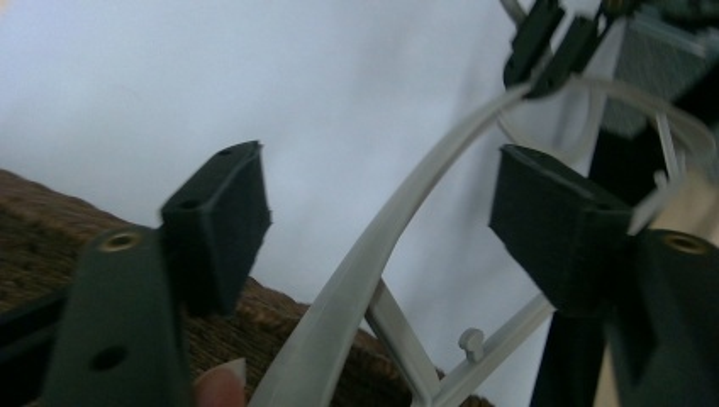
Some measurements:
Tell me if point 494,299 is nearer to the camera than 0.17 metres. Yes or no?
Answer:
no
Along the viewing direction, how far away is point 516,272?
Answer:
Its depth is about 0.286 metres.
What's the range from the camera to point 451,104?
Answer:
Roughly 0.320 metres.
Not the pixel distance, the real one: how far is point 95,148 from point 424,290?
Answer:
About 0.272 metres, straight-line.
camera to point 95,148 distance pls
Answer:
Close to 0.279 metres.
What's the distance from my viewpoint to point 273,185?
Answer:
Its depth is about 0.285 metres.
